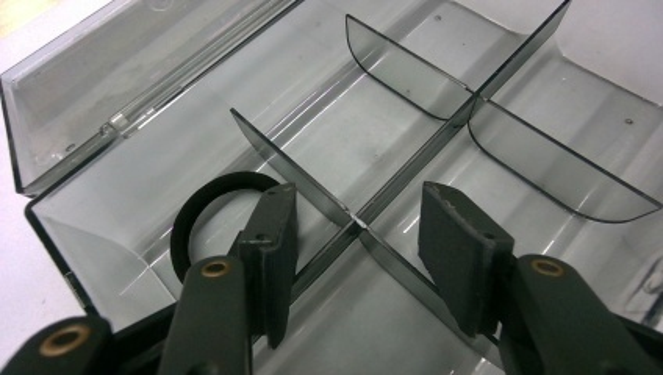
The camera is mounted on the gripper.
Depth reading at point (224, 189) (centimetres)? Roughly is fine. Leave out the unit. 13
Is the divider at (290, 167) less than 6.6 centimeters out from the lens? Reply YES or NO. NO
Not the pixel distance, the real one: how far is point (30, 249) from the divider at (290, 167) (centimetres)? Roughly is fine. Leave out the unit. 11
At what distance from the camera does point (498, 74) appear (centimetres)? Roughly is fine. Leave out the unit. 12
